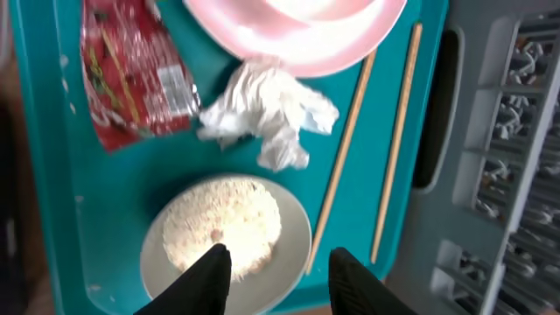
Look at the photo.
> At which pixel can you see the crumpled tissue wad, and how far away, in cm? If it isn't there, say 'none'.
(266, 118), 16.8 cm
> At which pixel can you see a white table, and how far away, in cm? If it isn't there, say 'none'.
none
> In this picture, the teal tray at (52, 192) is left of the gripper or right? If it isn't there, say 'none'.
I'm going with left.
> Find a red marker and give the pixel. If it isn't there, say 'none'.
none
